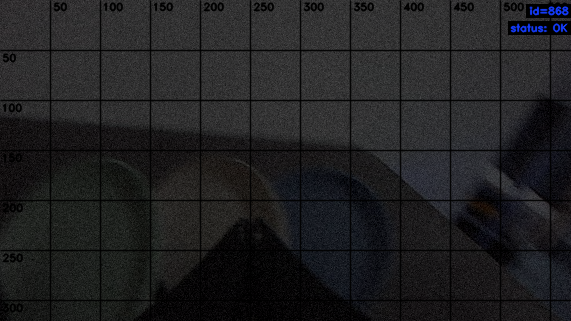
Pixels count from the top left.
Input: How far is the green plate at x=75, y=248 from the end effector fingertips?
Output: Approximately 373mm.
